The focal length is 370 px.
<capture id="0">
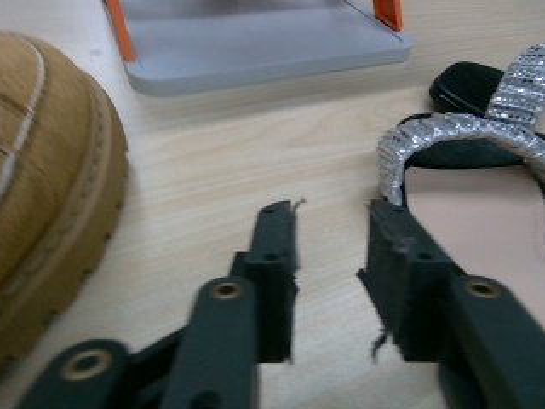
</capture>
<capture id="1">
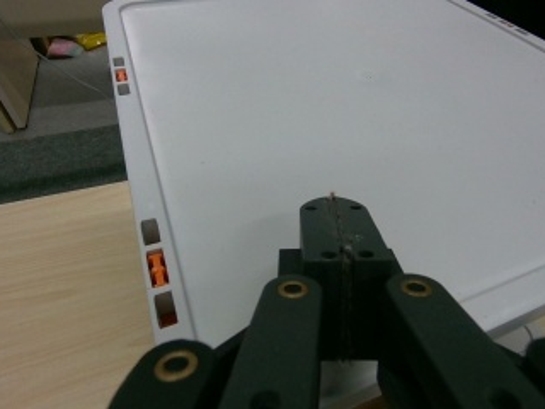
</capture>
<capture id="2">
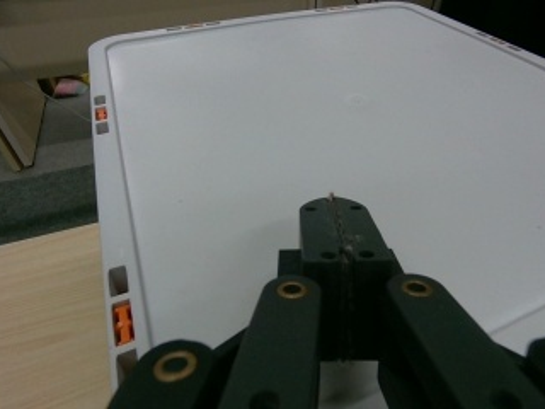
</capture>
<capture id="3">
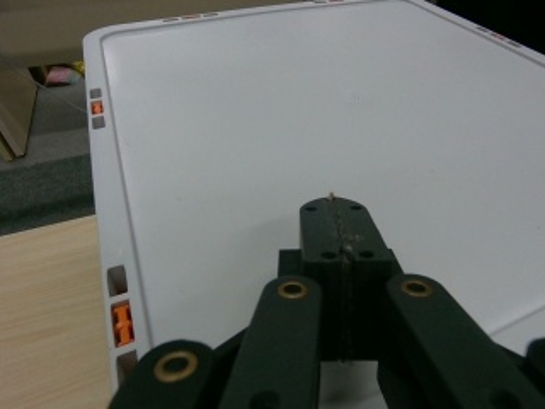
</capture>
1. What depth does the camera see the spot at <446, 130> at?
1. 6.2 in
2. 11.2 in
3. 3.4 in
1. 6.2 in
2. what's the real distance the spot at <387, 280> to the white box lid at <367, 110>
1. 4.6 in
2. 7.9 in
1. 4.6 in
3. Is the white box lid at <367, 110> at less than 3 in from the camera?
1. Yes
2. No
2. No
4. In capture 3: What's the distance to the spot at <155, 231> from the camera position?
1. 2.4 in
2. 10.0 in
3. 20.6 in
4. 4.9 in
4. 4.9 in
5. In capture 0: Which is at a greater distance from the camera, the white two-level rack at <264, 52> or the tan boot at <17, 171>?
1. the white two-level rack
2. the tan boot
1. the white two-level rack
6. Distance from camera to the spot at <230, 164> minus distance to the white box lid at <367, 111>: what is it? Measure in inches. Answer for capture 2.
-1.0 in
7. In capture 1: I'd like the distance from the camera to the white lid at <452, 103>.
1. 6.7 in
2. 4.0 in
1. 6.7 in
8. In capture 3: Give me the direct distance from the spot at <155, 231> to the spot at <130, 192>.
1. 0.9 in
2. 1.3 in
1. 0.9 in
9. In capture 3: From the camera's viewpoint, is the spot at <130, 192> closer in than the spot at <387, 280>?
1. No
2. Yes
1. No
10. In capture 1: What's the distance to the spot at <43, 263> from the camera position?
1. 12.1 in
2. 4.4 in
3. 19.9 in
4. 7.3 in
1. 12.1 in
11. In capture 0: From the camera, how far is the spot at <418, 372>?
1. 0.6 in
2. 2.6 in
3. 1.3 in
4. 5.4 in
4. 5.4 in
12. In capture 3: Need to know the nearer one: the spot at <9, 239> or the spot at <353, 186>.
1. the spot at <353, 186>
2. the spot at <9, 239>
1. the spot at <353, 186>
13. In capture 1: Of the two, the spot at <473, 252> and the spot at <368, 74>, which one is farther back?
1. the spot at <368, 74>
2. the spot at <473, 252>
1. the spot at <368, 74>
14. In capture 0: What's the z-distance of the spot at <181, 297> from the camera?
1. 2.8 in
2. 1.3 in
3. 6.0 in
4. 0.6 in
3. 6.0 in
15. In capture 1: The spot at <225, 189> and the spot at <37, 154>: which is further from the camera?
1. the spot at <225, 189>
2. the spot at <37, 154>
2. the spot at <37, 154>
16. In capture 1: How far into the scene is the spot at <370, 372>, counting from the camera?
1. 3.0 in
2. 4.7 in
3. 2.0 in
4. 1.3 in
1. 3.0 in
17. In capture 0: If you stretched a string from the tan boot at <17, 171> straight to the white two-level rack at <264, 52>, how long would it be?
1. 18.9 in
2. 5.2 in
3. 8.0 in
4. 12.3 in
3. 8.0 in
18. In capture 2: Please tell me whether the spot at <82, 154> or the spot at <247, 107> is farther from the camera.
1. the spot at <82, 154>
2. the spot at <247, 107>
1. the spot at <82, 154>
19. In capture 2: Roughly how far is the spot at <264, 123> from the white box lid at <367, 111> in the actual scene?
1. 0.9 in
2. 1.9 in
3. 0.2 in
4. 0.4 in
2. 1.9 in
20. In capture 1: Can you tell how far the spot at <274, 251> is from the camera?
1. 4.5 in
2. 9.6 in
1. 4.5 in
